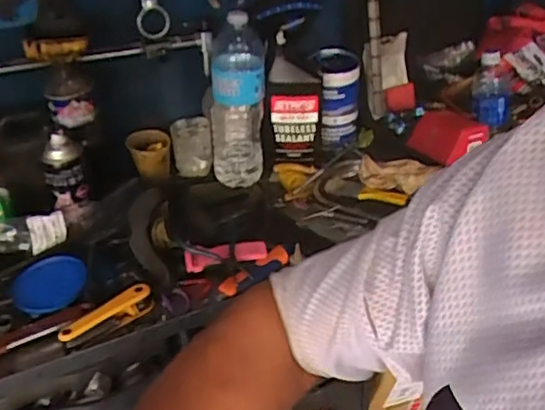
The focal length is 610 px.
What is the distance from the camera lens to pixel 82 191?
957 millimetres

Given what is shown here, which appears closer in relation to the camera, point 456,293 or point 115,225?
point 456,293

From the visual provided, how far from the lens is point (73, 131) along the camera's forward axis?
990 mm

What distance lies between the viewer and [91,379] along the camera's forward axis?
2.611ft

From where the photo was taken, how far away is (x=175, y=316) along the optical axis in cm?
81.9

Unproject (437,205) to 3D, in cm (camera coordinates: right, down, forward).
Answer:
(8.4, 0.0, 30.7)

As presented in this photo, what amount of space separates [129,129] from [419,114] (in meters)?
0.57

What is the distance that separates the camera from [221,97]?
3.328 feet

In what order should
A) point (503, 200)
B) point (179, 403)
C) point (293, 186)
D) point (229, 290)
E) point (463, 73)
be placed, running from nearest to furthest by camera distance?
point (503, 200)
point (179, 403)
point (229, 290)
point (293, 186)
point (463, 73)

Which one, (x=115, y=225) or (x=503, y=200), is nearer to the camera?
(x=503, y=200)

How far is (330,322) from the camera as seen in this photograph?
0.38 m

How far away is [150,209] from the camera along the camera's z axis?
943 millimetres

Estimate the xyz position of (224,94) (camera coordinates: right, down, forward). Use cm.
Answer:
(-7.9, -18.3, 100.6)

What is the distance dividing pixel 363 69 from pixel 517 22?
33.6 cm

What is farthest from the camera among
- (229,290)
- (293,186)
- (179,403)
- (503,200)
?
(293,186)

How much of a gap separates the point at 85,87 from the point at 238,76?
0.26 meters

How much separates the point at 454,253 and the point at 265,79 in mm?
802

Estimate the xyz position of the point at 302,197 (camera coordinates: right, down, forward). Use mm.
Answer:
(54, -14, 1073)

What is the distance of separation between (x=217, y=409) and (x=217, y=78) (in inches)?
28.62

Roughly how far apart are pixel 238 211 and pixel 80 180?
255 millimetres

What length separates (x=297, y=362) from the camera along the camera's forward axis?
431 mm

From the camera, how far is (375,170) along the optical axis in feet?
3.37
